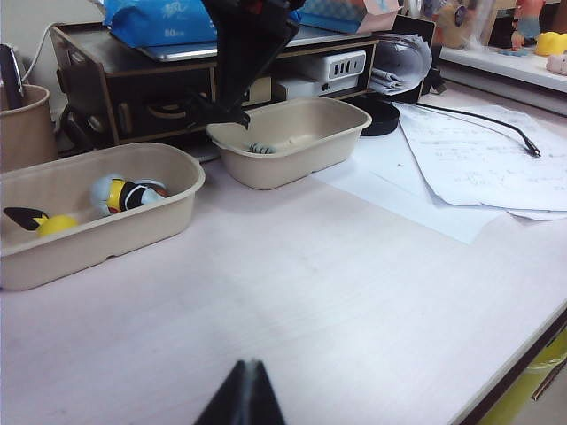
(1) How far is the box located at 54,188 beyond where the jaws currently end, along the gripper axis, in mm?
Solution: 253
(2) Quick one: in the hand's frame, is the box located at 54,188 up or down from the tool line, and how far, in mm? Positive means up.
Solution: -72
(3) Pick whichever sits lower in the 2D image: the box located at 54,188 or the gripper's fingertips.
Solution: the gripper's fingertips
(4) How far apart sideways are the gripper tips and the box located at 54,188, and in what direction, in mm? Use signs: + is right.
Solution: -200
